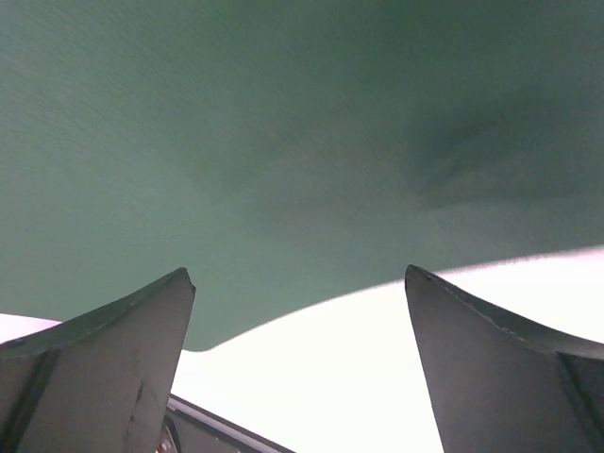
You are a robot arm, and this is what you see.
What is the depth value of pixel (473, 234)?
17.3 cm.

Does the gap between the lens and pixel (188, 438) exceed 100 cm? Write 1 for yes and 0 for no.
0

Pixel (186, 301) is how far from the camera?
14.0 cm.

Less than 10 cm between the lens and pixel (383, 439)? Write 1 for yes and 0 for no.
0

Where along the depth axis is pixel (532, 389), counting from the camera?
6.8 cm.

